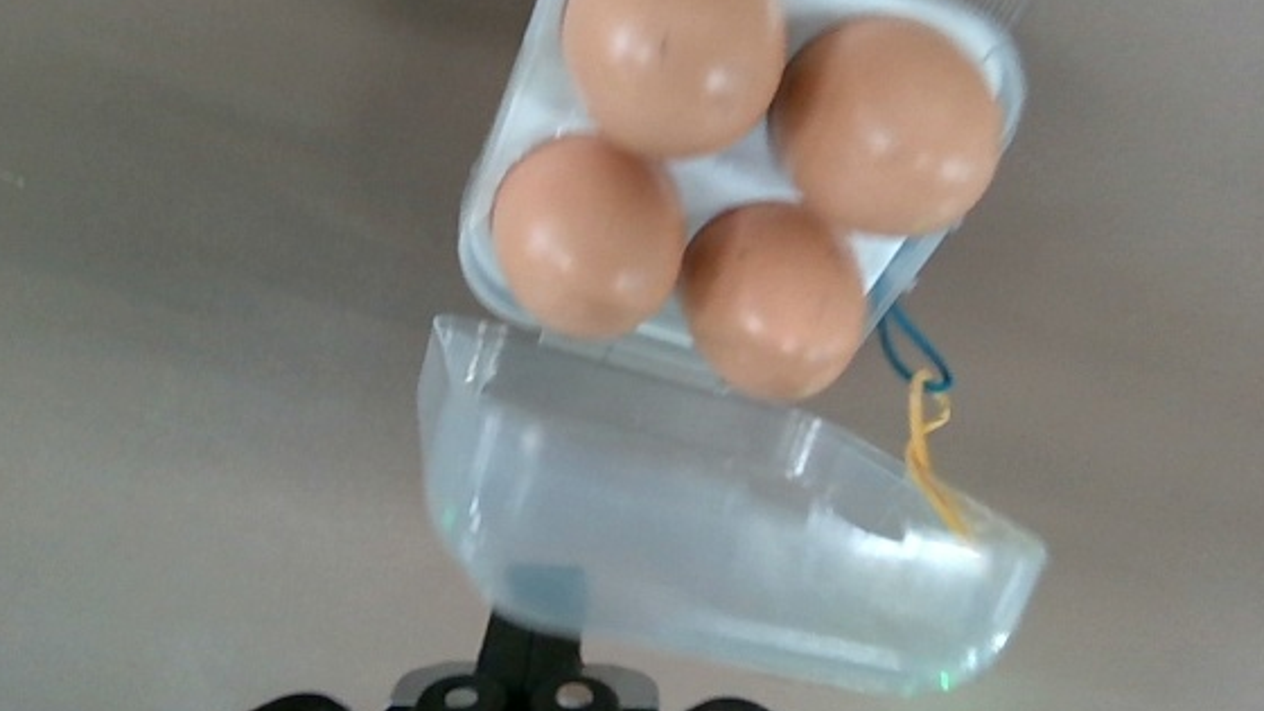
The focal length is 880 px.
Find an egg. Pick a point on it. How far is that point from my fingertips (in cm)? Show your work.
Where the fingertips would meet: at (539, 629), depth ≈ 16.4 cm
Egg: at (673, 37), depth ≈ 15.4 cm
Forward = object depth - fingertip depth = 15.4 - 16.4 = -1.0 cm
Right of the fingertips ≈ 2.4 cm
Down from the fingertips ≈ -10.8 cm
Straight-line distance = √(forward² + right² + down²) = √((-1.0)² + 2.4² + (-10.8)²) = 11.1 cm
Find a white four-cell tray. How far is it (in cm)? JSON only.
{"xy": [736, 179], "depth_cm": 19.0}
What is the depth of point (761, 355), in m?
0.19
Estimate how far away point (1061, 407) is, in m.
0.29
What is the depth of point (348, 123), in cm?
21.4
